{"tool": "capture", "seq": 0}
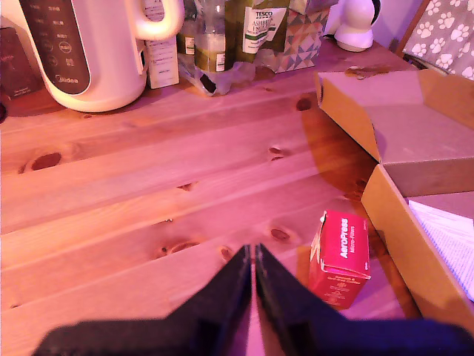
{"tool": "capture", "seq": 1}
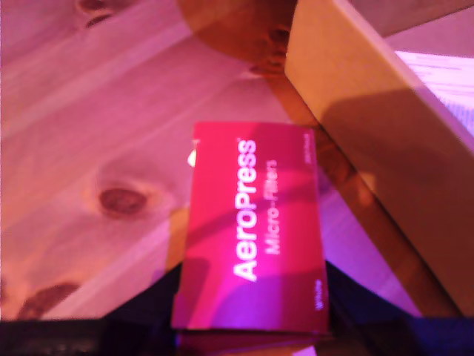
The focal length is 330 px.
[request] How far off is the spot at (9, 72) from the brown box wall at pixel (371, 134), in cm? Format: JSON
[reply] {"value_cm": 20.4}
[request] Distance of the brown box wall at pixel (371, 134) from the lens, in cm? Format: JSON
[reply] {"value_cm": 15.5}
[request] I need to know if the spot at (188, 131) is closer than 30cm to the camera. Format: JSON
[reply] {"value": true}
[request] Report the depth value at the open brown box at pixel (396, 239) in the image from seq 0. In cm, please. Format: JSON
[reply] {"value_cm": 36.2}
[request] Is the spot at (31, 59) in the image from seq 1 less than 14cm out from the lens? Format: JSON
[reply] {"value": false}
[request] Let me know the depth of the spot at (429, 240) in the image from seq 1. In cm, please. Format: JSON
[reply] {"value_cm": 14.9}
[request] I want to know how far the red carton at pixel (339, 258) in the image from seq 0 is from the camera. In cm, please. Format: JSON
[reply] {"value_cm": 28.3}
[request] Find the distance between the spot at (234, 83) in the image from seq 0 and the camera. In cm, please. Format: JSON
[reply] {"value_cm": 60.3}
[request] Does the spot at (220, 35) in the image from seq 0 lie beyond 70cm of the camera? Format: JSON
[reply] {"value": false}
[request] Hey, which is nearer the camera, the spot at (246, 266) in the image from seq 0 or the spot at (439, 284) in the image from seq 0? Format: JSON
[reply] {"value": "spot at (246, 266) in the image from seq 0"}
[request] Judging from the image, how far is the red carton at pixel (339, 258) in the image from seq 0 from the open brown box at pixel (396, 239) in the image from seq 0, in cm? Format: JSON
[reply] {"value_cm": 11.5}
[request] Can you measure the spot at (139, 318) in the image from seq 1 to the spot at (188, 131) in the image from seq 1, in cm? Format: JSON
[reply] {"value_cm": 12.4}
